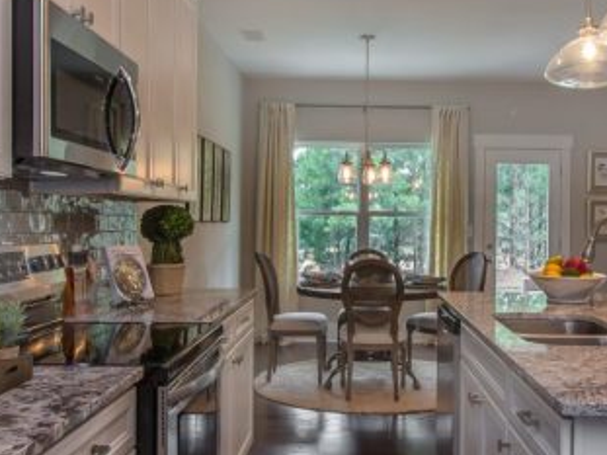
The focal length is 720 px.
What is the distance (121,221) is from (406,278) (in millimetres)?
2364

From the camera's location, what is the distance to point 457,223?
21.9 ft

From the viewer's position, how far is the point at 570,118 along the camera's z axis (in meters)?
6.79

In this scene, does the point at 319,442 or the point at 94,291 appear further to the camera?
the point at 319,442

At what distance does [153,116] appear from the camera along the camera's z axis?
2.78 meters

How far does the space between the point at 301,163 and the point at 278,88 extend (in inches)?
29.2

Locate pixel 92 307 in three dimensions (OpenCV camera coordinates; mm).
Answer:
(-778, 301, 2734)

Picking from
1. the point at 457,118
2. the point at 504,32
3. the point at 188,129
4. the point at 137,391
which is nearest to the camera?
the point at 137,391

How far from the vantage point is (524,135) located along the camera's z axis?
22.2 ft

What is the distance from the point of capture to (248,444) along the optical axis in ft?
11.0

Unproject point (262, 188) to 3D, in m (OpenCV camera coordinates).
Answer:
(-0.37, -0.36, 6.76)

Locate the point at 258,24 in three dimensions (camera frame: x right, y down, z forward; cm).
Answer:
(-30, -143, 513)

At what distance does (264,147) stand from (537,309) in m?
4.46

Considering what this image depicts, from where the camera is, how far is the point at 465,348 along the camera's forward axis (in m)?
2.52

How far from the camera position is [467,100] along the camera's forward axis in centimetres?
684

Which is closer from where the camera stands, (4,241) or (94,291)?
(4,241)

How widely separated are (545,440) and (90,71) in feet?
5.00

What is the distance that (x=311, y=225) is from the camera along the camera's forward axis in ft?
22.8

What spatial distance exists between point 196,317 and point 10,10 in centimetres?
113

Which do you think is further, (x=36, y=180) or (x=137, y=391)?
(x=36, y=180)

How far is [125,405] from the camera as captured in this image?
1.59 m

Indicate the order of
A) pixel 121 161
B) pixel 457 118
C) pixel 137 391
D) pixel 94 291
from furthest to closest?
pixel 457 118
pixel 94 291
pixel 121 161
pixel 137 391

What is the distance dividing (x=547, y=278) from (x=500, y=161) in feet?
13.8
